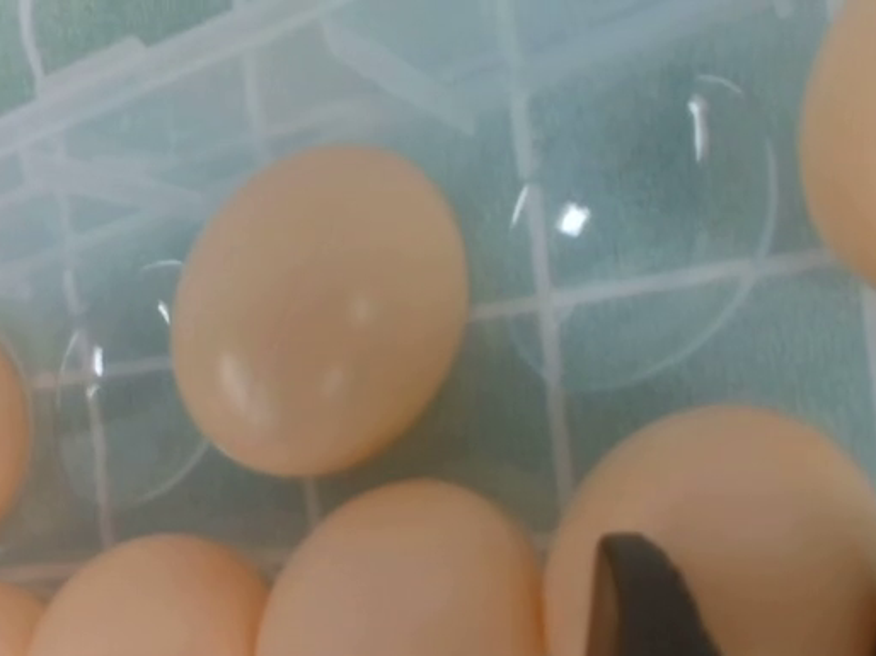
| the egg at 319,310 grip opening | 5.1 centimeters. |
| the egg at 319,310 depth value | 14.6 centimeters. |
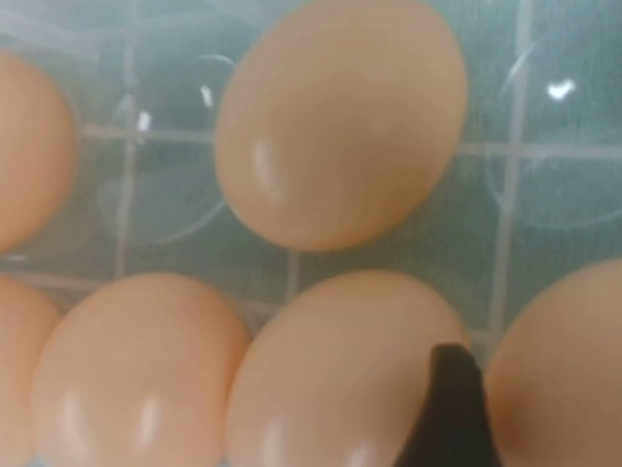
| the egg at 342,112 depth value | 13.1 centimeters. |
